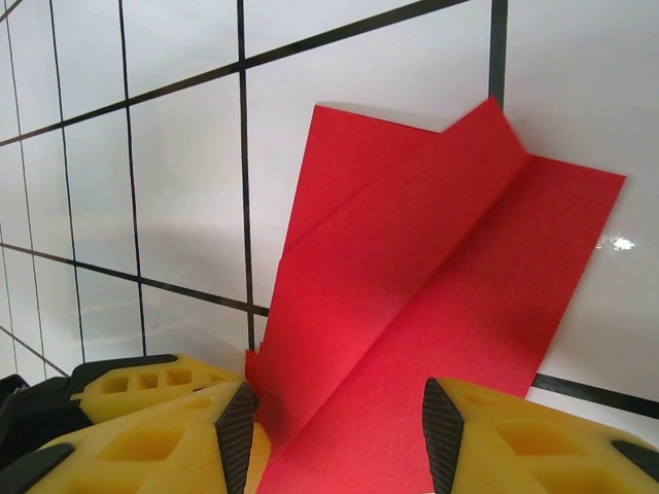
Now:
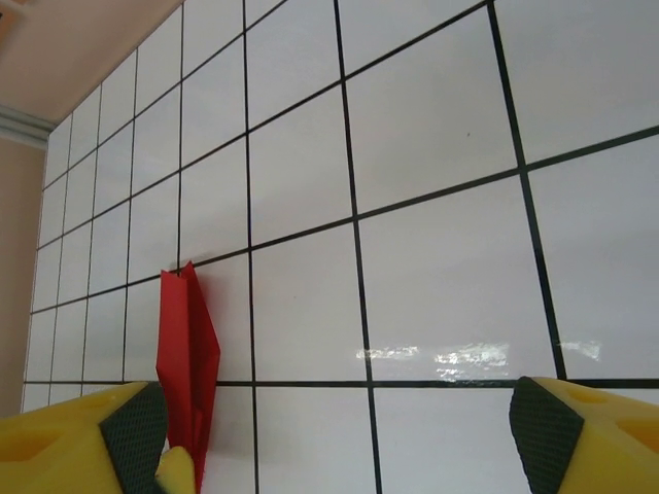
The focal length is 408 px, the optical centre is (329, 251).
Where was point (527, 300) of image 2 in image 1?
out of view
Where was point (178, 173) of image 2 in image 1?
out of view
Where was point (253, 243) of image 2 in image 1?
[249, 52]
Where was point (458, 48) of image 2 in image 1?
out of view
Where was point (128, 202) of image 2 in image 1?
out of view
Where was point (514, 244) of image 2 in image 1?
out of view
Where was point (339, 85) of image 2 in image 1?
out of view
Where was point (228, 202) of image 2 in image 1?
out of view
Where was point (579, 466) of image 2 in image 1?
on the gripper
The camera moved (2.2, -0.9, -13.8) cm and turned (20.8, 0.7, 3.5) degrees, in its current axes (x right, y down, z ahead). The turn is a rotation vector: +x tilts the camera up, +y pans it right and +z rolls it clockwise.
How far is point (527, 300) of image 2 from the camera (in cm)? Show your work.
Match in image 1: out of view, so can't triangulate
Depth by eye ≈ 18.8 cm
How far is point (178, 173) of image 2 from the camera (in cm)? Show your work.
Match in image 1: out of view, so can't triangulate
Depth by eye ≈ 39.9 cm
